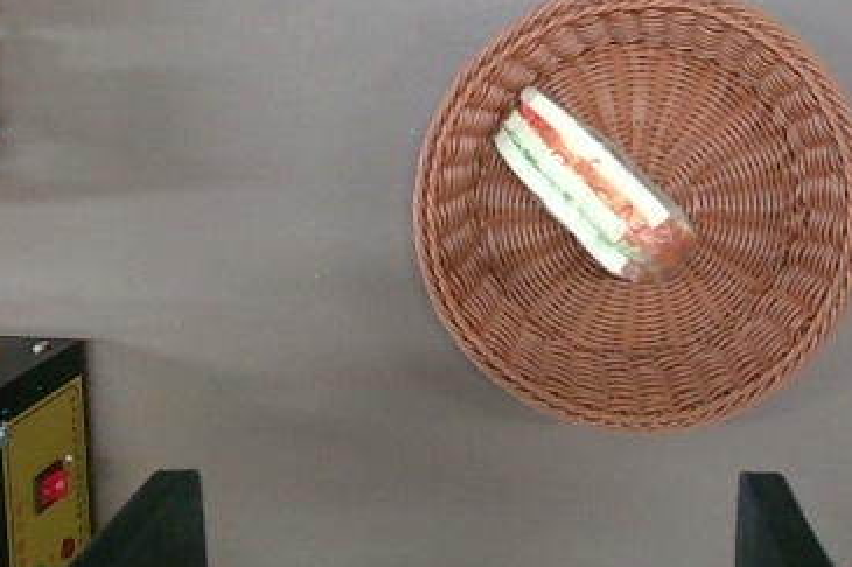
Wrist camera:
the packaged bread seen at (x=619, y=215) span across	54 mm.
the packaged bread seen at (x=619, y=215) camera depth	513 mm.
